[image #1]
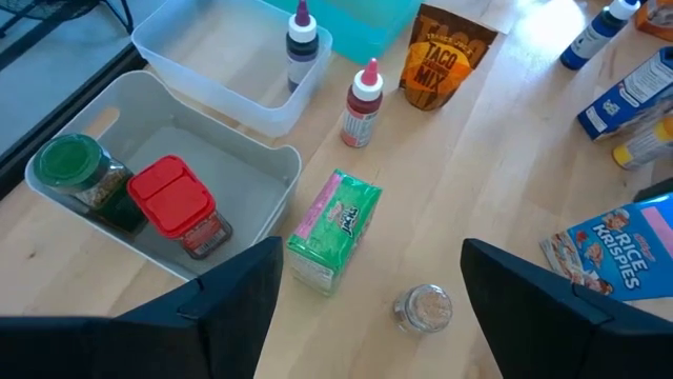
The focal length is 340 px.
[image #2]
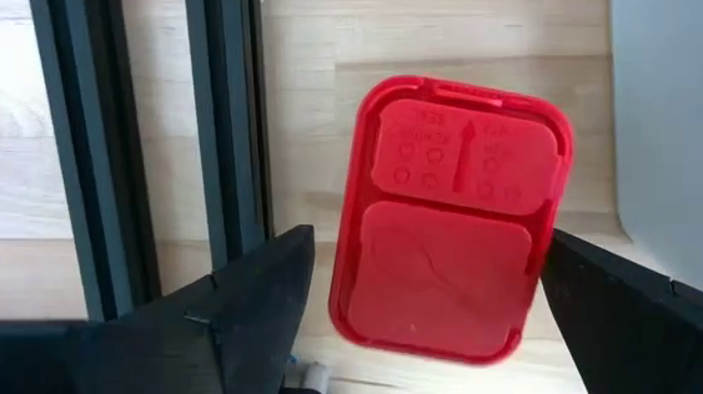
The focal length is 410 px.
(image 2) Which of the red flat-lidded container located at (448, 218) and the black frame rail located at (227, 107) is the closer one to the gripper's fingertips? the red flat-lidded container
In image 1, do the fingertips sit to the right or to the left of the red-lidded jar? right
